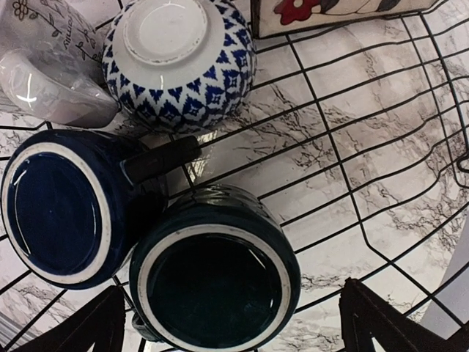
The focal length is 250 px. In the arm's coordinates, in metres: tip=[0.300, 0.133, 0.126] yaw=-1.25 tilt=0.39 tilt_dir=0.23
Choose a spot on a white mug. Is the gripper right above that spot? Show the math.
White mug: pixel (51, 54)
Going straight down, the gripper lands at: (229, 291)
Gap right in the image ≈ -0.098 m
Gap up in the image ≈ 0.118 m
Image right, in the arm's axes = (cos(yaw), sin(yaw)) = (cos(-1.25), sin(-1.25)) = (0.315, -0.949)
Image up, in the arm's axes = (-sin(yaw), cos(yaw)) = (0.949, 0.315)
Move = gap right * image right + gap up * image up = -0.098 * (0.315, -0.949) + 0.118 * (0.949, 0.315) = (0.081, 0.130) m
Goal = tip + move = (0.300, 0.133) + (0.081, 0.130) = (0.381, 0.263) m
Distance to move = sqrt(0.081^2 + 0.130^2) = 0.153 m
Lined up (within 0.02 m)? 0.153 >= 0.02, so no
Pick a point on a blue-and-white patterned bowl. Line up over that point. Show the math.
Blue-and-white patterned bowl: pixel (179, 58)
Going straight down, the gripper lands at: (229, 291)
Gap right in the image ≈ -0.024 m
Gap up in the image ≈ 0.110 m
Image right, in the arm's axes = (cos(yaw), sin(yaw)) = (cos(-1.25), sin(-1.25)) = (0.315, -0.949)
Image up, in the arm's axes = (-sin(yaw), cos(yaw)) = (0.949, 0.315)
Move = gap right * image right + gap up * image up = -0.024 * (0.315, -0.949) + 0.110 * (0.949, 0.315) = (0.097, 0.057) m
Goal = tip + move = (0.300, 0.133) + (0.097, 0.057) = (0.397, 0.190) m
Distance to move = sqrt(0.097^2 + 0.057^2) = 0.113 m
Lined up before moving (within 0.02 m)? 0.113 >= 0.02, so no
